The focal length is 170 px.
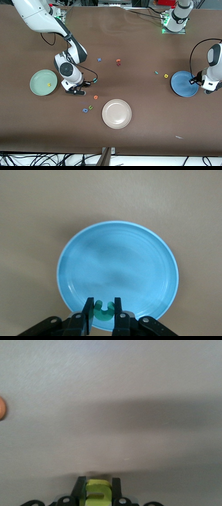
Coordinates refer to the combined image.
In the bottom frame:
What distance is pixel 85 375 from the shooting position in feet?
0.503

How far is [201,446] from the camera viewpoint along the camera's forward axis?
0.529 ft

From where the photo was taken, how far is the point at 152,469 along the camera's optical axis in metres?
0.167

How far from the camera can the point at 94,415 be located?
16.0 centimetres

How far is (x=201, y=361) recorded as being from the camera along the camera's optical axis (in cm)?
14.7

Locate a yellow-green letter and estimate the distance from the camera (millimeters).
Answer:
(97, 493), 160 millimeters

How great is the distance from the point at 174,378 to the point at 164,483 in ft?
0.329

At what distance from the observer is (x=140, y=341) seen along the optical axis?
14.6 centimetres

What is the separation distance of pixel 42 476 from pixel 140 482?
0.323 ft

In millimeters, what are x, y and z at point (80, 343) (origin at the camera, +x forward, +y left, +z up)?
(149, 26, 68)

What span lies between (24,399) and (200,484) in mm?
186

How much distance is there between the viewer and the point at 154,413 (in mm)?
157

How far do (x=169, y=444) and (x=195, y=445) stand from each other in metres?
0.024

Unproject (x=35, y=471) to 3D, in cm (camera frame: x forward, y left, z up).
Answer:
(17.3, 7.6, -4.9)

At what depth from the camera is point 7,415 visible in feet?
0.534
